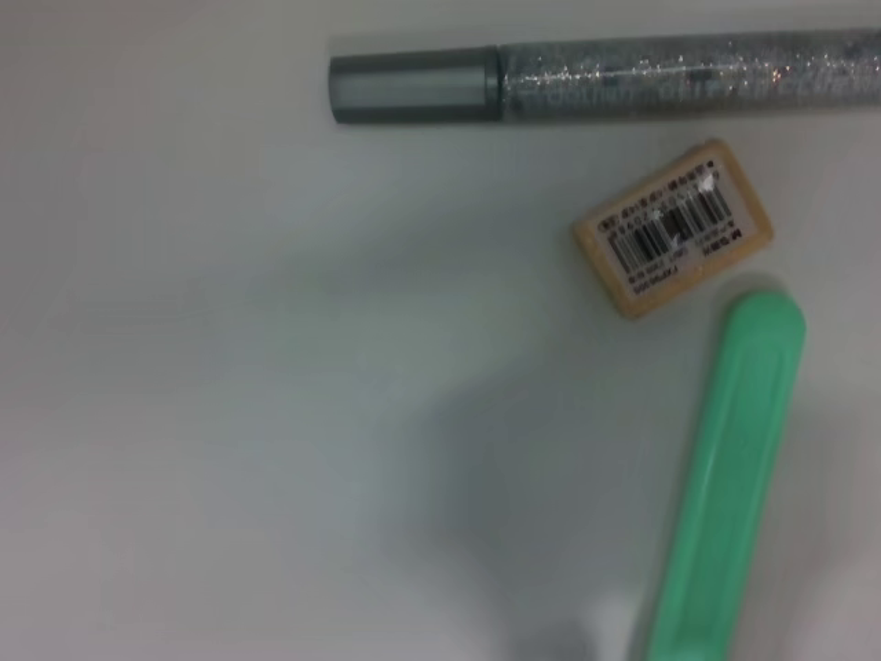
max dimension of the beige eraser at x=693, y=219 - 0.032 m.
